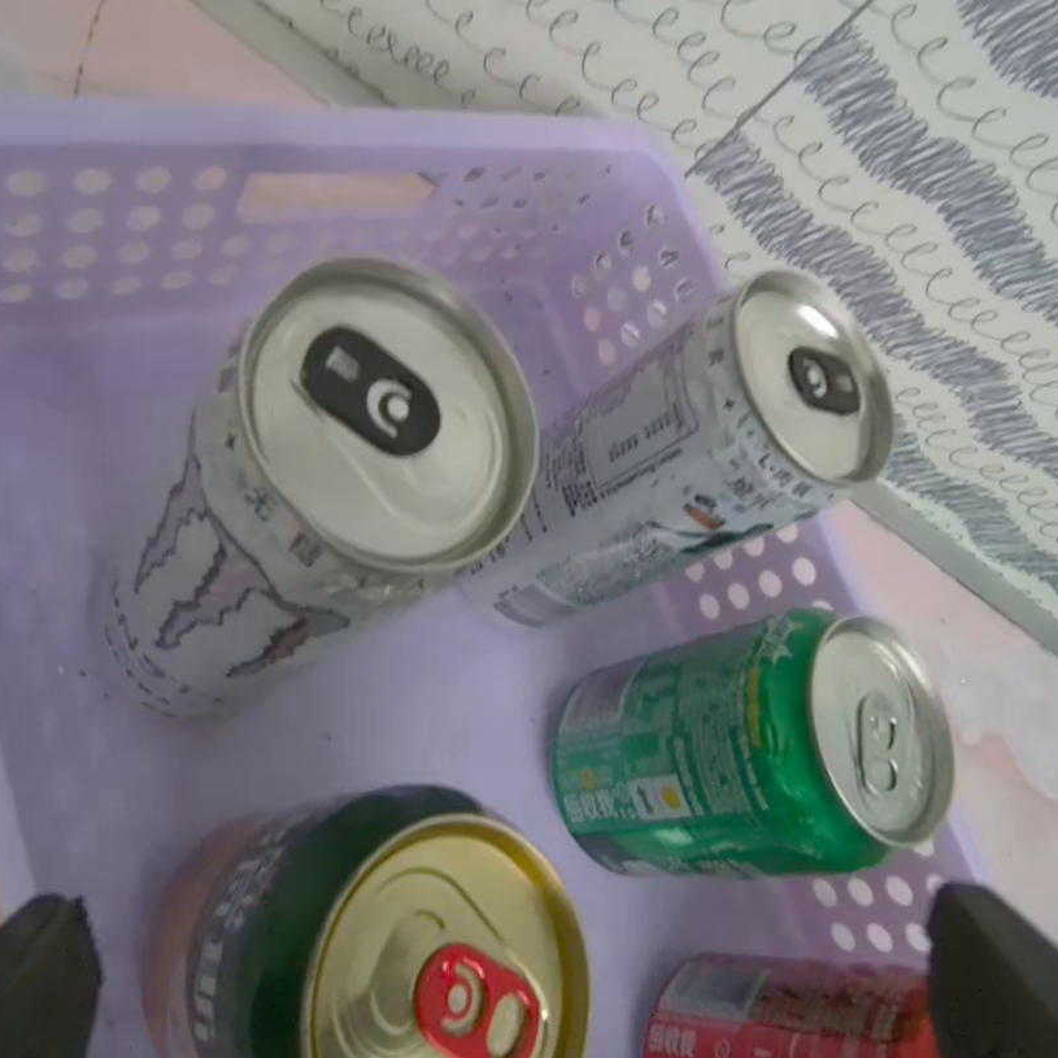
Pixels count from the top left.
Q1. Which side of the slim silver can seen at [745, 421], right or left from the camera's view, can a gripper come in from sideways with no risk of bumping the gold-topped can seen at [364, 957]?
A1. right

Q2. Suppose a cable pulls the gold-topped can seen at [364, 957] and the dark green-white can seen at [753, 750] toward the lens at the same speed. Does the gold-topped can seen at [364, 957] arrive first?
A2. yes

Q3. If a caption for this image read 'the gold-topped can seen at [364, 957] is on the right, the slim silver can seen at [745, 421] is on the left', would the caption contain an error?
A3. yes

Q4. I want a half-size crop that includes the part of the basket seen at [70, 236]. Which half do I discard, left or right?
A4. right

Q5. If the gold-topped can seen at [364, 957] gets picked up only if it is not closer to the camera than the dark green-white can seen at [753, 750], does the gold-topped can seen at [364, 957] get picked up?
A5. no

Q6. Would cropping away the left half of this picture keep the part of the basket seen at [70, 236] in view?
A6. no

